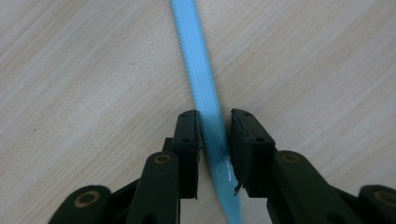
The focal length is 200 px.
depth of the blue plastic knife at (196,74)
[A] 0.19 meters [B] 0.10 meters
Answer: [B] 0.10 meters
In this photo, does the spot at pixel (327,150) lie less than 0.2 meters from the point the shot was taken from?
[A] Yes [B] No
Answer: [A] Yes
distance from camera to the spot at pixel (33,50)?
[A] 0.11 meters [B] 0.19 meters
Answer: [A] 0.11 meters
Tell me how far into the scene the spot at pixel (261,100) sits, measured from the camera.
[A] 0.23 meters [B] 0.11 meters
Answer: [B] 0.11 meters
